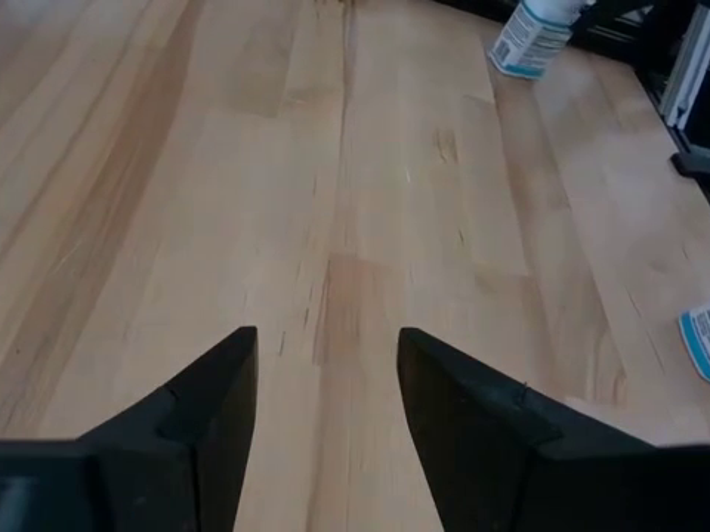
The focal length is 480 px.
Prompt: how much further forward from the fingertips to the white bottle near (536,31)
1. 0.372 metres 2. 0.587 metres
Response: 1.

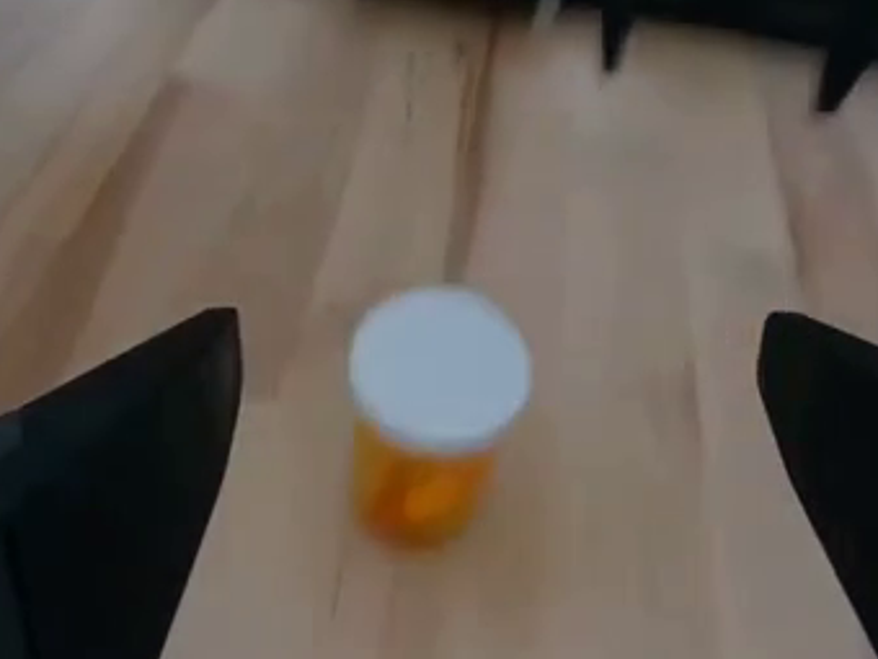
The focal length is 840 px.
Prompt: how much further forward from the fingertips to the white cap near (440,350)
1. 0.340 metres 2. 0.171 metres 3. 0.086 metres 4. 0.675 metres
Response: 3.

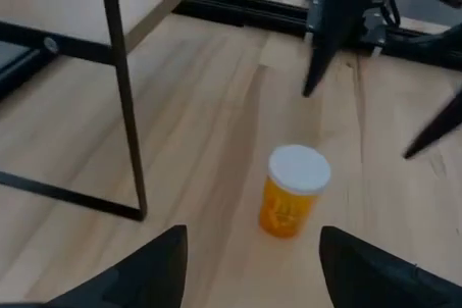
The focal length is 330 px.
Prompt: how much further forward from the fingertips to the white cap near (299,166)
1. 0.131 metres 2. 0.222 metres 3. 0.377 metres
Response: 1.

